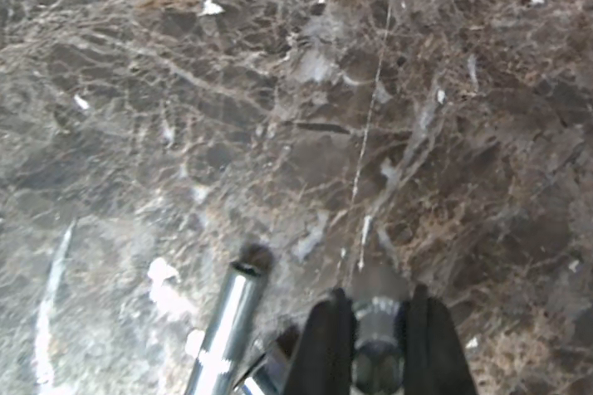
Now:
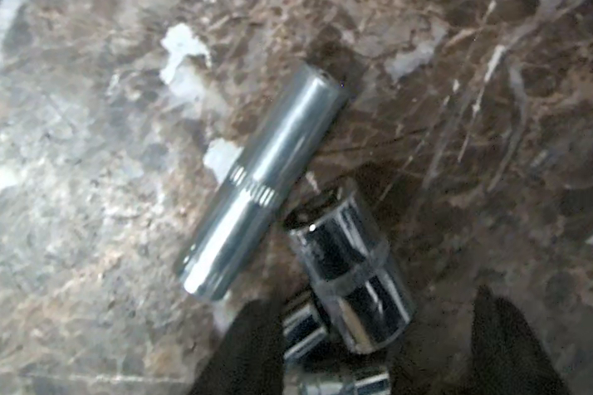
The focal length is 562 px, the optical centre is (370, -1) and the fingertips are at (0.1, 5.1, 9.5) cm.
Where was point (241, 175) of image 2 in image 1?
[203, 356]
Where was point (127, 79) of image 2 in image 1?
[130, 304]
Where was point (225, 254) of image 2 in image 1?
out of view
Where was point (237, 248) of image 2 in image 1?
out of view
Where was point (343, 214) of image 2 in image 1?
[271, 365]
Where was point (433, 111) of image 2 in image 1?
[331, 275]
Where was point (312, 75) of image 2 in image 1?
[237, 274]
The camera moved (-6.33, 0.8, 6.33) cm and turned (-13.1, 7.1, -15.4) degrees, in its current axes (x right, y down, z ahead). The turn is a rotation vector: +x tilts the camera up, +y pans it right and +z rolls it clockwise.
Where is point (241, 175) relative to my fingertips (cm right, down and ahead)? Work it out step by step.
Same point in image 1: (203, 356)
Lens distortion: small
Without the rotation = (203, 356) rotated by (13.1, -7.1, 15.4) degrees = (76, 150)
Disparity in x = 76 - 241 = -165 px
Pixels from centre = 76 - 370 = -294 px
Depth = (focal length · move right - pixels from centre · move ahead) / disparity = (562 · (-6.33) - (-294) · 6.33) / (-165) = (-3557.46 - (-1861.02)) / (-165) = -1696.44 / (-165) = 10.3 cm
Right of the camera ≈ -2.4 cm
Down from the camera ≈ 3.0 cm
Offset = (right, down, depth) - fingertips = (-2.4, 3.0, 10.3) - (0.1, 5.1, 9.5) = (-2.5, -2.1, 0.8) cm
Between the fingers? no
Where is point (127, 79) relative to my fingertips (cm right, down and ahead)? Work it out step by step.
Same point in image 1: (130, 304)
Lens distortion: small
Without the rotation = (130, 304) rotated by (13.1, -7.1, 15.4) degrees = (10, 90)
Disparity in x = 10 - 127 = -117 px
Pixels from centre = 10 - 370 = -360 px
Depth = (focal length · move right - pixels from centre · move ahead) / disparity = (562 · (-6.33) - (-360) · 6.33) / (-117) = (-3557.46 - (-2278.8)) / (-117) = -1278.66 / (-117) = 10.9 cm
Right of the camera ≈ -4.7 cm
Down from the camera ≈ 1.4 cm
Offset = (right, down, depth) - fingertips = (-4.7, 1.4, 10.9) - (0.1, 5.1, 9.5) = (-4.8, -3.7, 1.4) cm
Between the fingers? no
